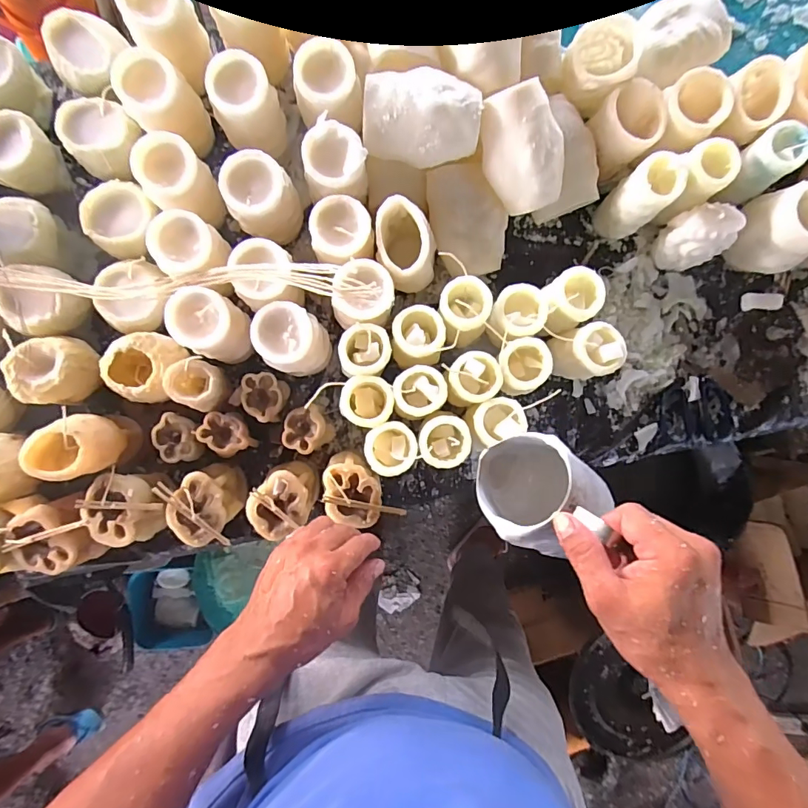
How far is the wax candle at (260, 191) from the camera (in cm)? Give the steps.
Endpoints: (237, 151), (285, 245)
Physical span ≈ 11.0 cm
Span in the image = √((285 - 237)² + (245 - 151)²) = 106 px
Focal length ≈ 460 px
Depth = focal length × physical span / span in the image = 460 × 11.0 / 106 = 47.7 cm
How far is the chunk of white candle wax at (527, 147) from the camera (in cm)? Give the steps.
Endpoints: (522, 81), (522, 215)
Physical span ≈ 13.7 cm
Span in the image = 215 - 81 = 134 px
Depth = focal length × physical span / span in the image = 460 × 13.7 / 134 = 47.0 cm
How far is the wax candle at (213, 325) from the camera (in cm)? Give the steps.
Endpoints: (168, 298), (253, 352)
Physical span ≈ 10.2 cm
Span in the image = √((253 - 168)² + (352 - 298)²) = 101 px
Depth = focal length × physical span / span in the image = 460 × 10.2 / 101 = 46.5 cm
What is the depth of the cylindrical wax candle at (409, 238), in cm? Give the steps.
Endpoints: (402, 195), (406, 293)
Physical span ≈ 10.4 cm
Span in the image = √((406 - 402)² + (293 - 195)²) = 98 px
Depth = focal length × physical span / span in the image = 460 × 10.4 / 98 = 48.8 cm
